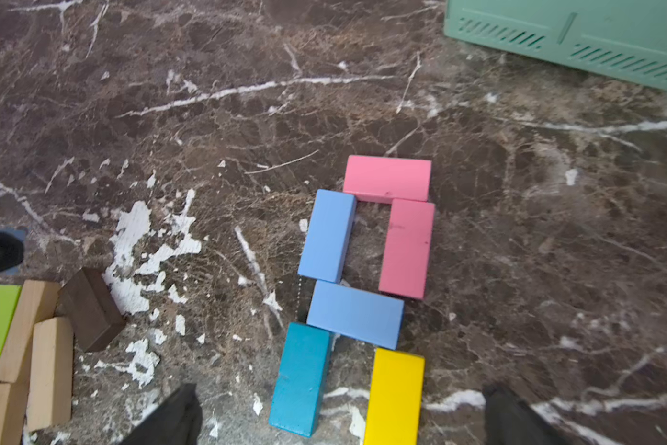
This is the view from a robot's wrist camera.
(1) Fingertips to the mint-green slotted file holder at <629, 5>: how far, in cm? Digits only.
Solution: 25.1
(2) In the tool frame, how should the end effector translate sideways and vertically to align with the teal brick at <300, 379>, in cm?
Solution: 2.6 left and 9.2 down
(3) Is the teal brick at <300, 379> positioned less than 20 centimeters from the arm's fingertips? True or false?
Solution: true
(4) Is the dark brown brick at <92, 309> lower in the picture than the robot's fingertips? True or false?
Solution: false
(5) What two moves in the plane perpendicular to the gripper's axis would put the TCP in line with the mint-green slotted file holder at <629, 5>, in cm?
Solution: 16.5 right and 10.8 up
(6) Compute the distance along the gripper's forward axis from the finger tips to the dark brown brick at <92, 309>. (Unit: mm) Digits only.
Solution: 134
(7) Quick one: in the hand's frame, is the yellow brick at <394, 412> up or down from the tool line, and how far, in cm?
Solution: 9.5 down
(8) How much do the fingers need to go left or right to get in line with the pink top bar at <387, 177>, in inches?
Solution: 1.3 right
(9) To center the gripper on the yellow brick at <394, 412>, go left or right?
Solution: right
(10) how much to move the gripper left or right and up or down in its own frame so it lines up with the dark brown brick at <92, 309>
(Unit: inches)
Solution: 7.8 left and 3.4 down
